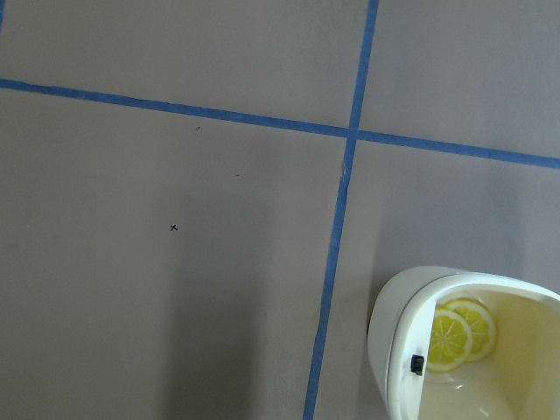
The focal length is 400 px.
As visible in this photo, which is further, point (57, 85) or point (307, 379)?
point (57, 85)

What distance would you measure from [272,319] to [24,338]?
26.2 centimetres

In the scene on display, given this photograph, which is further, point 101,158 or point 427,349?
point 101,158

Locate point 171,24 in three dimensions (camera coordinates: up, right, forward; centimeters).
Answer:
(19.7, -11.8, 43.3)

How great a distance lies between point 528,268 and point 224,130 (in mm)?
335

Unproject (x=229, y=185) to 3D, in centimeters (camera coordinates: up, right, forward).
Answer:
(2.4, -5.3, 41.9)

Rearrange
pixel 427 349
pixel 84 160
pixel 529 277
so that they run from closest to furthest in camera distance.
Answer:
1. pixel 427 349
2. pixel 529 277
3. pixel 84 160

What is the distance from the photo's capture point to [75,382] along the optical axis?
16.42 inches

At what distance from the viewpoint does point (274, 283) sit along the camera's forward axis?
0.41 m

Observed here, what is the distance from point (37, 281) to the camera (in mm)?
425

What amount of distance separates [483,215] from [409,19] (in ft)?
0.71

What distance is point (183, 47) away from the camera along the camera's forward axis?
43.0cm

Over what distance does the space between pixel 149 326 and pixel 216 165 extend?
0.18m

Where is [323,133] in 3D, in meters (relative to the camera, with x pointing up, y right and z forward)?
(0.078, 0.043, 0.417)

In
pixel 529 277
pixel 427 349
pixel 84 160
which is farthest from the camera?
pixel 84 160

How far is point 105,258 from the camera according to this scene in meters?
0.42

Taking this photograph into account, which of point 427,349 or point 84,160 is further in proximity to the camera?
point 84,160

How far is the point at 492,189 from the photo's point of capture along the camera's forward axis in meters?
0.41

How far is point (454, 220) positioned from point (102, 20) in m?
0.43

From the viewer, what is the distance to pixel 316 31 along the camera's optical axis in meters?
0.42

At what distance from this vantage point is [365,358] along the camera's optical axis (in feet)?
1.32

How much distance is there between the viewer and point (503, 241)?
15.81 inches

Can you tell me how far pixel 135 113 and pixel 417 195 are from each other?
12.05 inches
